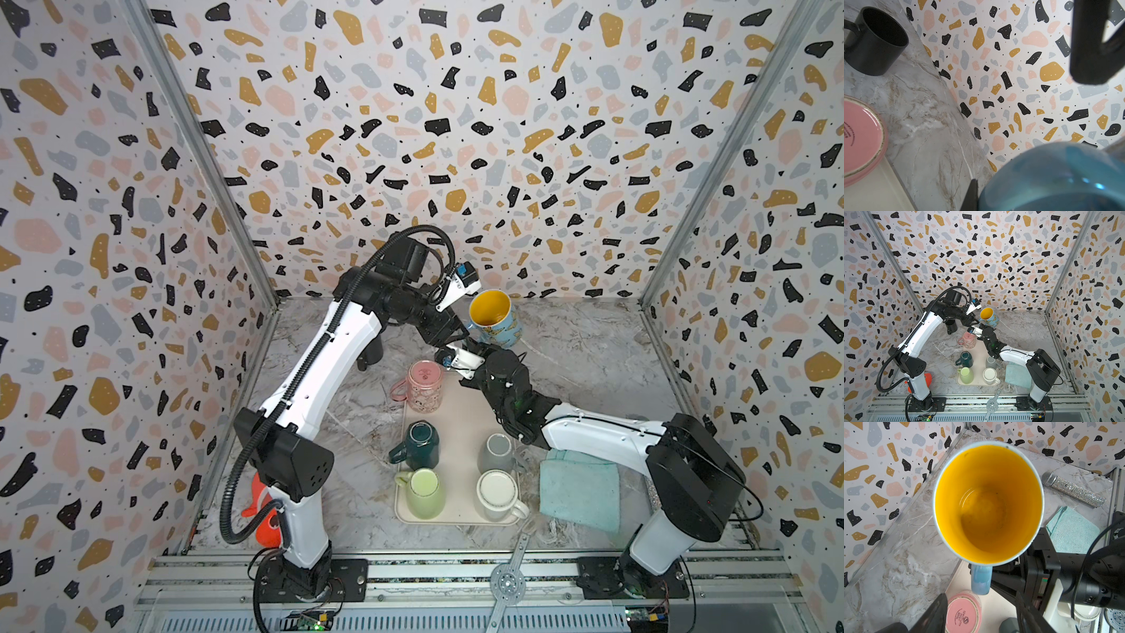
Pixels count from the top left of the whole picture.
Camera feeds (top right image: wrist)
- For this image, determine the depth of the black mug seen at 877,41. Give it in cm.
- About 23.9 cm.
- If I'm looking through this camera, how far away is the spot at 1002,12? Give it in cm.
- Close to 41.8 cm.
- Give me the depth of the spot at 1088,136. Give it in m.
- Maybe 0.413 m.
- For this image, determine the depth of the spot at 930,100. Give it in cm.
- 40.4 cm.
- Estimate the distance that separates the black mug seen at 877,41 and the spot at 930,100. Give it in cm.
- Just about 19.0 cm.
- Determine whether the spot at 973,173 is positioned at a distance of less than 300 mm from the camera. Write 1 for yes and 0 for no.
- 0
